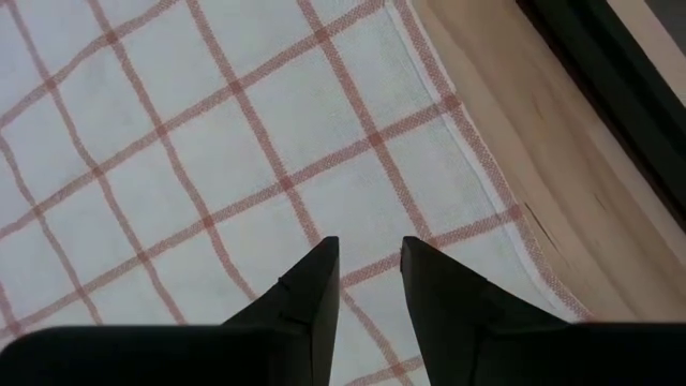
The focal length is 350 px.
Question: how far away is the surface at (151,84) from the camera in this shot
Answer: It's roughly 21.2 centimetres from the lens.

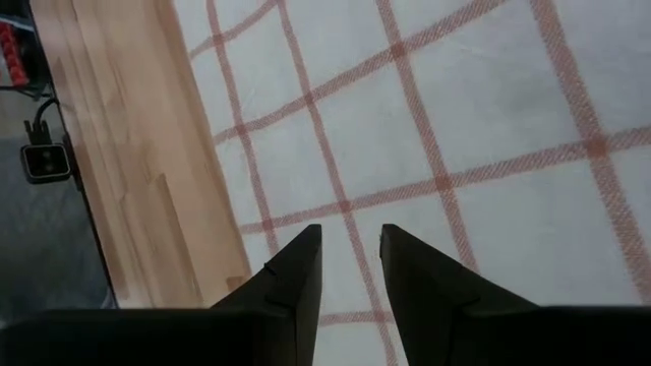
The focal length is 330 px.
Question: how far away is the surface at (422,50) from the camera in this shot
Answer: It's roughly 14.9 centimetres from the lens.

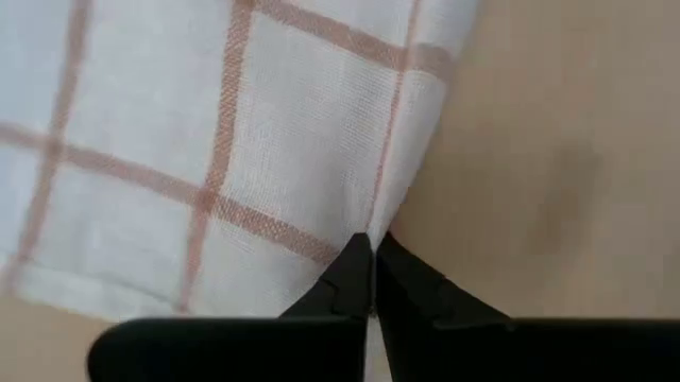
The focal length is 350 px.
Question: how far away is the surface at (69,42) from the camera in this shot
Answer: It's roughly 11.2 centimetres from the lens.

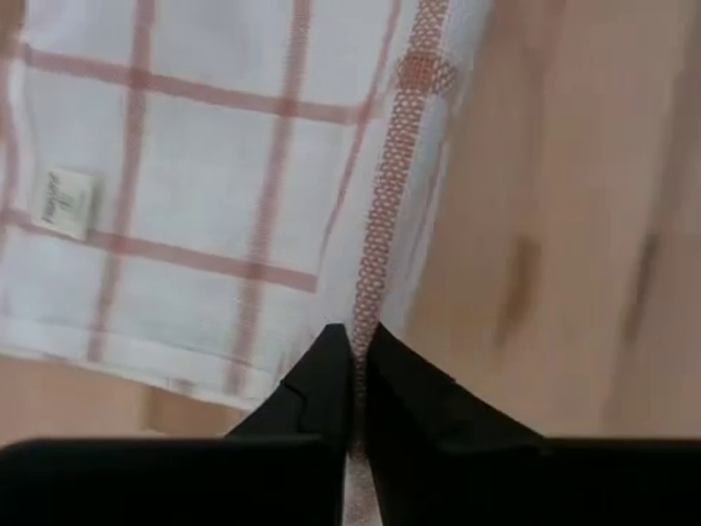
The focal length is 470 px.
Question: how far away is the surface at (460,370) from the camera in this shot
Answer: It's roughly 19.0 centimetres from the lens.

